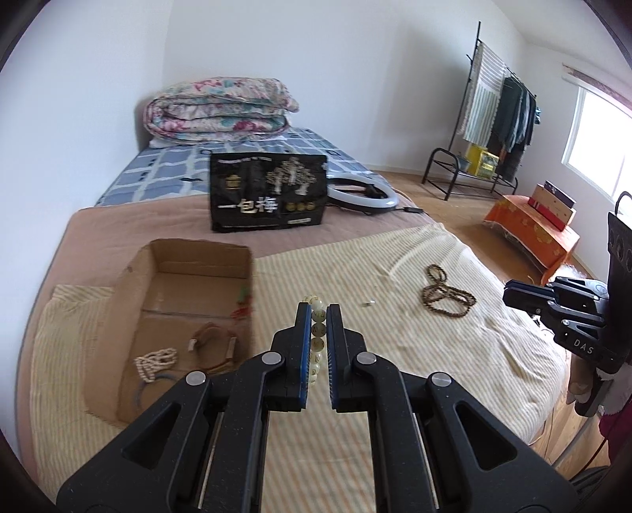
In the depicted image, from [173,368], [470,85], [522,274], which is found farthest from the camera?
[470,85]

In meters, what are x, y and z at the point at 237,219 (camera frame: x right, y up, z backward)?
(-0.151, 0.056, -0.446)

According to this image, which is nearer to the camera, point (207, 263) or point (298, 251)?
point (207, 263)

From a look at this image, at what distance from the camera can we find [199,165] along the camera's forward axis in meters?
0.73

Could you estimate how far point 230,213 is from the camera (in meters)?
0.43

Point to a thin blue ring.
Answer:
(148, 389)

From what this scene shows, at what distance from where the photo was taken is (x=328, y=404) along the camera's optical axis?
231 millimetres

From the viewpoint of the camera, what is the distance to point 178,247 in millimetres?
314

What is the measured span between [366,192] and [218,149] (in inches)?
26.28

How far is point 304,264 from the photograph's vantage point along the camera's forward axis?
410mm

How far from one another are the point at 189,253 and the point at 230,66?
144.1 cm

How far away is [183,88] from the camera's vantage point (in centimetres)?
77.5

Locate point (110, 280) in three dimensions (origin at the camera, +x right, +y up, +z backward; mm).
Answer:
(-340, -53, -291)

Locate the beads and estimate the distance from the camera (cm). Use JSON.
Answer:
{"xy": [316, 343], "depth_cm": 11.8}

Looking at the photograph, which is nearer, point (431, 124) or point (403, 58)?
point (403, 58)

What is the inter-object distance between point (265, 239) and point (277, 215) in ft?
0.18

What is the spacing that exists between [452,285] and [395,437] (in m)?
0.46

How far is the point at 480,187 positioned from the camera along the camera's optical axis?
2415 mm

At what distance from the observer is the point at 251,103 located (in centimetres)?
94.7

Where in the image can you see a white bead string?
[156,362]
